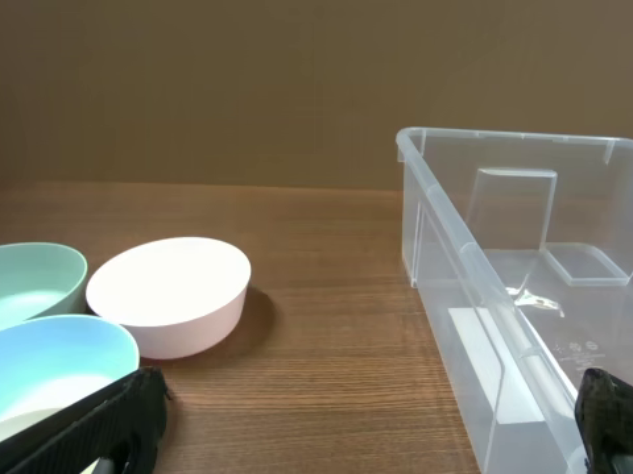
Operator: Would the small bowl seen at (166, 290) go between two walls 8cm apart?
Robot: no
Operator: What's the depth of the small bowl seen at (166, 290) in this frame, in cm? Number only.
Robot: 38.5
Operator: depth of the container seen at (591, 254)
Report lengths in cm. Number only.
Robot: 50.1
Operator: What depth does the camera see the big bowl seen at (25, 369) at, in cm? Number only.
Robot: 28.2
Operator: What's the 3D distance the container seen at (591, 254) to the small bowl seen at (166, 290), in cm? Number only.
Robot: 45.8
